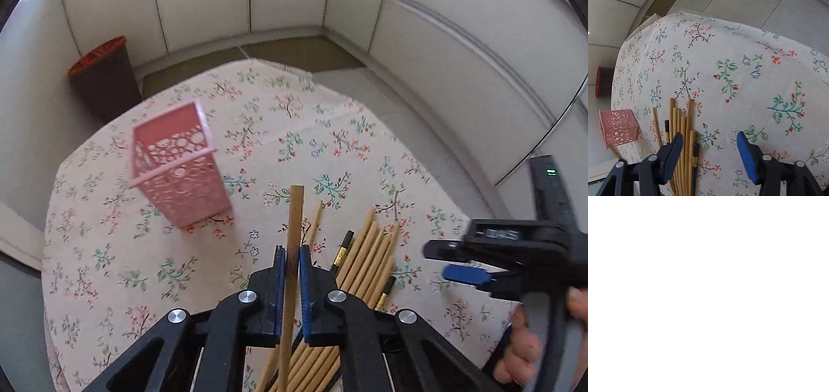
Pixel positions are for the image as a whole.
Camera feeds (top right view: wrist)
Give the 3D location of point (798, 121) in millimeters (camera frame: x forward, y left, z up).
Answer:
(98, -95, -23)

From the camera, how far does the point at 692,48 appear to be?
0.168 meters

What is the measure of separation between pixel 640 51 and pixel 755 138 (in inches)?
12.48

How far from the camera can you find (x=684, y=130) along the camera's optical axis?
0.568ft

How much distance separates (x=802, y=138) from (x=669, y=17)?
0.317 metres

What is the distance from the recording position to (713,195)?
0.153m

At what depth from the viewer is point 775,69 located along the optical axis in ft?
0.363

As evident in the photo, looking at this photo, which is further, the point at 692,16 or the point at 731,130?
the point at 692,16

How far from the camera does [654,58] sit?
0.720 ft

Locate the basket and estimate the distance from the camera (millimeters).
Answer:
(617, 128), 210 millimeters

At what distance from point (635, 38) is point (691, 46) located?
0.232 metres

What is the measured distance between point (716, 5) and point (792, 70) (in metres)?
0.520

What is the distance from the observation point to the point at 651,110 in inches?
8.85

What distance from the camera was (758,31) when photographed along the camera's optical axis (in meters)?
0.149

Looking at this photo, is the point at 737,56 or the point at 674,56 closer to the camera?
the point at 737,56

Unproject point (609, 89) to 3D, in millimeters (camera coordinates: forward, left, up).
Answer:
(698, 787, 81)

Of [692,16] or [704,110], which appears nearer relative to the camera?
[704,110]

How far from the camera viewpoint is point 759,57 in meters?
0.119
